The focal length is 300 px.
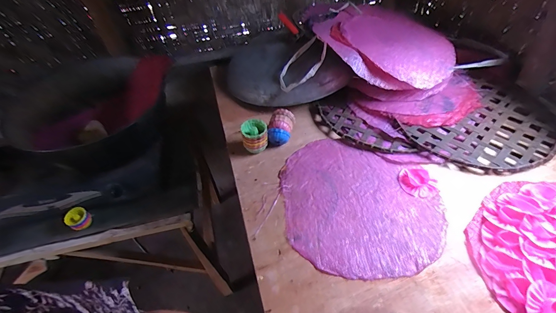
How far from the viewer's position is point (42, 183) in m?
0.935

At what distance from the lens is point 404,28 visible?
2.920 feet

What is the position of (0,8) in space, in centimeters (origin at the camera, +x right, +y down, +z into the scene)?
(-102.2, -54.2, 108.6)

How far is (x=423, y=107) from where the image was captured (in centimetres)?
78.5

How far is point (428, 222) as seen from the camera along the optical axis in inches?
23.29

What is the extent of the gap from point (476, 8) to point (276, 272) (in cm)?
110.7

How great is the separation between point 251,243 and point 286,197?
126 millimetres

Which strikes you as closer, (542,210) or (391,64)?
(542,210)

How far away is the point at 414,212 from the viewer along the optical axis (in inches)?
23.90

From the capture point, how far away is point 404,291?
0.508 meters

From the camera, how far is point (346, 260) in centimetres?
54.8

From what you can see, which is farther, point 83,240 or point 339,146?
point 83,240

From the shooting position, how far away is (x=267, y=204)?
647 mm

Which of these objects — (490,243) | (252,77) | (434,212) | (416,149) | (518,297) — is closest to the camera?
(518,297)

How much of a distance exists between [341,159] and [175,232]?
908 millimetres

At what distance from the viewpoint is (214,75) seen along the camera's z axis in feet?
3.512

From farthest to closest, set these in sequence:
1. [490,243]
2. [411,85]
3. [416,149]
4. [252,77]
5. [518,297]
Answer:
[252,77] → [411,85] → [416,149] → [490,243] → [518,297]

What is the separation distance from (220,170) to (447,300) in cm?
150.7

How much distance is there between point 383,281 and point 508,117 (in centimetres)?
56.8

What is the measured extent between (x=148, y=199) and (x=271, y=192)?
588 millimetres

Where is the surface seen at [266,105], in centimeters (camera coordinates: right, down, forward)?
(-3.3, -15.0, 86.2)

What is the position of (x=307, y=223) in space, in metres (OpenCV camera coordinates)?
(0.060, 0.137, 0.604)

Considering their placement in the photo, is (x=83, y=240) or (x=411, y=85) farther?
(x=83, y=240)
